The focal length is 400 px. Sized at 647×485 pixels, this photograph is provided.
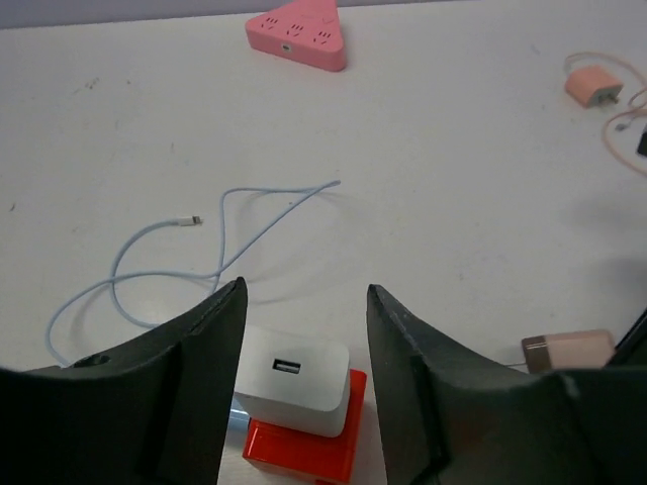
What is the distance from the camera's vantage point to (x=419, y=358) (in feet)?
0.26

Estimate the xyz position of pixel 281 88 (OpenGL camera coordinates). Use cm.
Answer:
(-5.1, 20.0, -50.3)

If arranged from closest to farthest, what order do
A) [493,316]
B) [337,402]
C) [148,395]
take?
1. [148,395]
2. [337,402]
3. [493,316]

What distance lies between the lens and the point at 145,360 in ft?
0.25

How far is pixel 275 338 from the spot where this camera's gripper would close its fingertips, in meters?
0.05

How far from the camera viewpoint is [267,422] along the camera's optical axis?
21.3 centimetres

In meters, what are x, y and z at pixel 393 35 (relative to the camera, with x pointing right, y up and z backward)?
(0.105, 0.306, -0.575)

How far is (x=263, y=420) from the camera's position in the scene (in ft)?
0.69

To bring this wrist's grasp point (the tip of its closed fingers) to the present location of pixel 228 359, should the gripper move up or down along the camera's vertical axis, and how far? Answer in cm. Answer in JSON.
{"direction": "down", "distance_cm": 1.7}

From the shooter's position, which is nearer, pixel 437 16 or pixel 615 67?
pixel 615 67

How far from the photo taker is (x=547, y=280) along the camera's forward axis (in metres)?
0.33

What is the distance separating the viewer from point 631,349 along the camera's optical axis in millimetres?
199

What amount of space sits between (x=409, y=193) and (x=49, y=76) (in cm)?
51.3

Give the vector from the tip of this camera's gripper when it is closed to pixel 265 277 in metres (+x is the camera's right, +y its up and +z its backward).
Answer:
(-0.043, -0.010, -0.191)

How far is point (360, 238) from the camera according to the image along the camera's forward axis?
36.3 centimetres

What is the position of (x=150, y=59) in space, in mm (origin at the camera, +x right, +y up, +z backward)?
(-242, 262, -552)

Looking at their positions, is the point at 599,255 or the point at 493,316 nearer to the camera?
the point at 493,316

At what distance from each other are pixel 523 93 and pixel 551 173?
14.1cm

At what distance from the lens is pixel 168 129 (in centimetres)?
45.9

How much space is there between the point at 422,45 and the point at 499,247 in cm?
35.1

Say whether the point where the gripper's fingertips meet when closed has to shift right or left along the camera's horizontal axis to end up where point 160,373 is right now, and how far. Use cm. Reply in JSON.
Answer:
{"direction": "left", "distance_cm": 2.4}

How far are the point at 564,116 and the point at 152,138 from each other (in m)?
0.48

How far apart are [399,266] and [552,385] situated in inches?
12.30

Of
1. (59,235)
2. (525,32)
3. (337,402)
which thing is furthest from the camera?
(525,32)

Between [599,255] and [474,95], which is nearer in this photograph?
[599,255]

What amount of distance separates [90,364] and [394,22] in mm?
656

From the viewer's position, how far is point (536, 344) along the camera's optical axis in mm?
222
